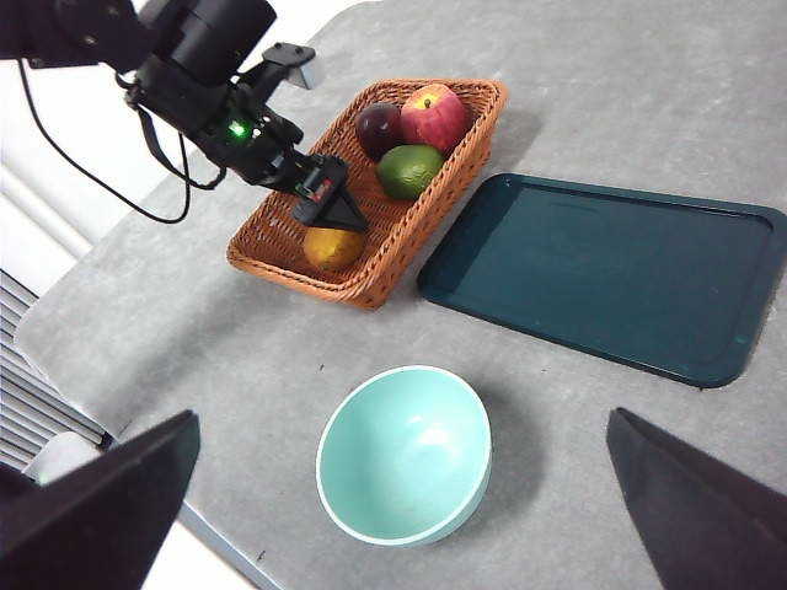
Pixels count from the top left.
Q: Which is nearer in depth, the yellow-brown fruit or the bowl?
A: The bowl.
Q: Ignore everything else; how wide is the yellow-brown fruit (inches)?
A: Approx. 2.3 inches.
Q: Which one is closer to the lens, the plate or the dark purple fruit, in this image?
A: The plate.
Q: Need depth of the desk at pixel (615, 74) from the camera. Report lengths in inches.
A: Approx. 23.8 inches.
